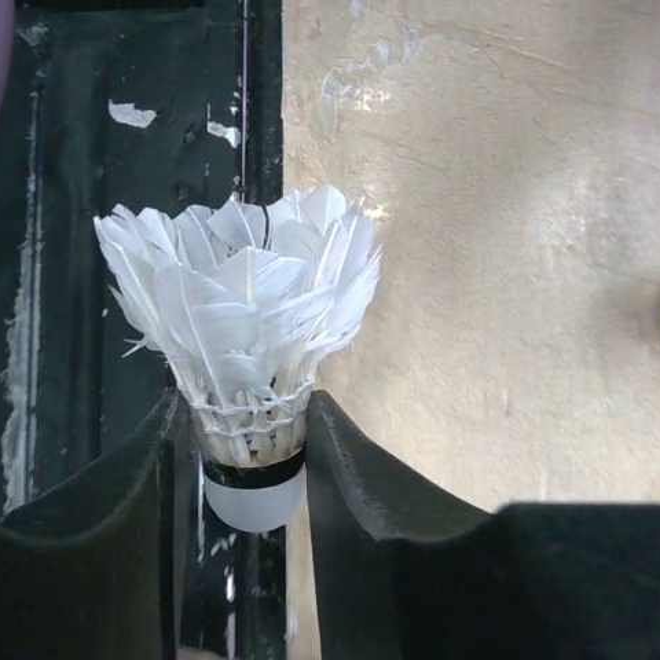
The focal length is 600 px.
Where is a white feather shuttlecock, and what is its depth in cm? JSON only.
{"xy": [246, 278], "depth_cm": 11.7}
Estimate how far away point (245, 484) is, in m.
0.14
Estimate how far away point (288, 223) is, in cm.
12.8
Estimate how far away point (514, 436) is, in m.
0.17
